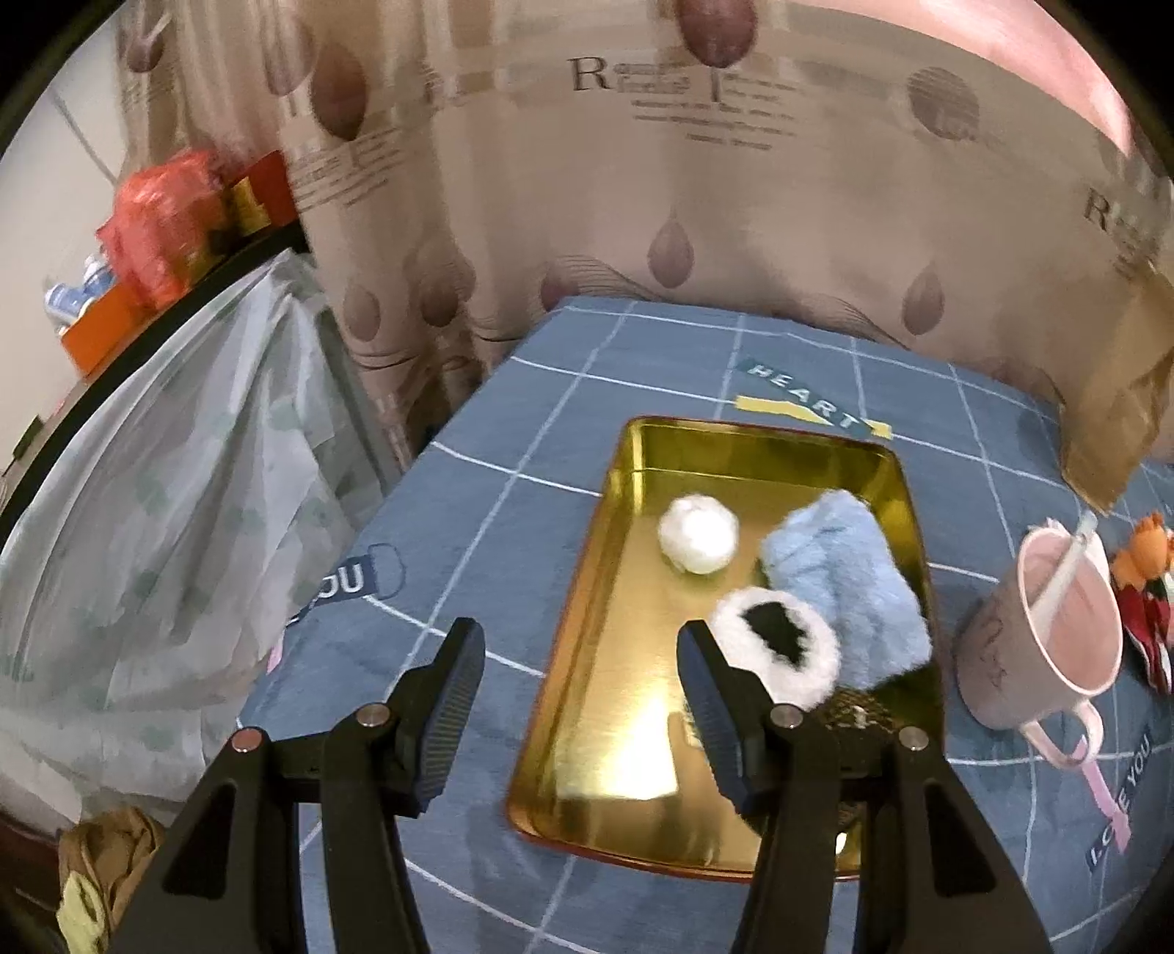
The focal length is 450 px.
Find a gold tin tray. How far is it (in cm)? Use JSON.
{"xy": [613, 780], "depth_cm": 18.2}
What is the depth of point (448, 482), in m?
0.315
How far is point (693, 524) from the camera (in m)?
0.235
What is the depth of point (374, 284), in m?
0.469
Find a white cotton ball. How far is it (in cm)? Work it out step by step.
Pixel: (698, 531)
Edge pixels: (658, 534), (737, 534)
Span in the image = 737 - 658 = 79 px
True span ~ 4.4 cm
Depth = focal length * true span / span in the image = 450 * 4.4 / 79 = 25.1 cm
